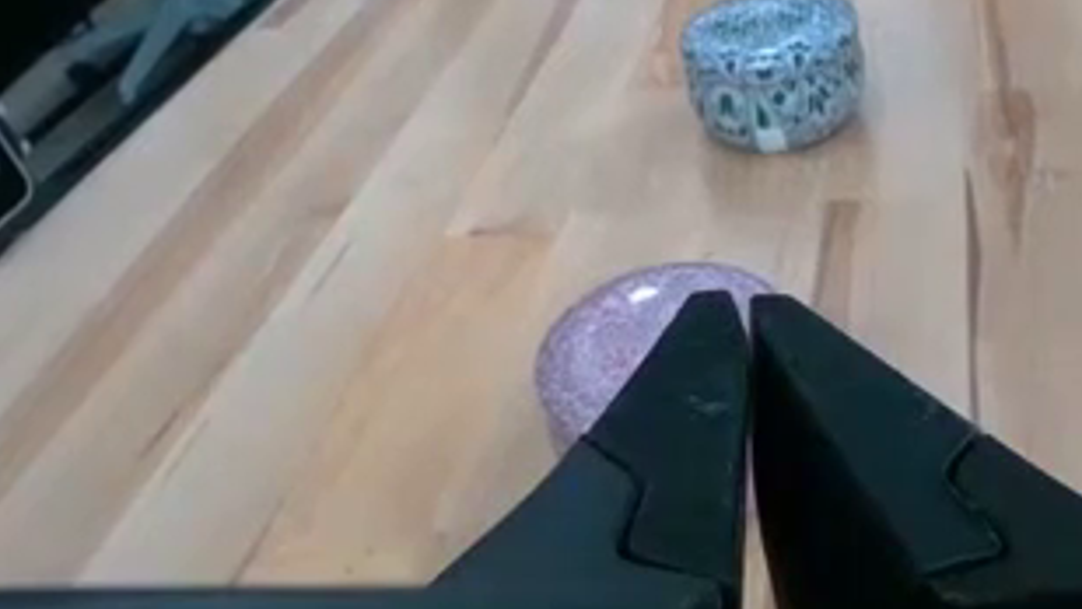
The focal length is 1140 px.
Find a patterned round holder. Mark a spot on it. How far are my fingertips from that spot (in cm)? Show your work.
Where the fingertips would meet: at (768, 357), depth ≈ 10.9 cm
Patterned round holder: at (775, 50), depth ≈ 37.3 cm
Ahead = object depth − fingertip depth = 37.3 − 10.9 = 26.4 cm
Right of the fingertips ≈ 2.8 cm
Down from the fingertips ≈ -5.5 cm
Total distance = √(ahead² + right² + down²) = √(26.4² + 2.8² + (-5.5)²) = 27.1 cm
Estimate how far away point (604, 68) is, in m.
0.474
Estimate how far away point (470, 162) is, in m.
0.429
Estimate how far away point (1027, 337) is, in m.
0.297
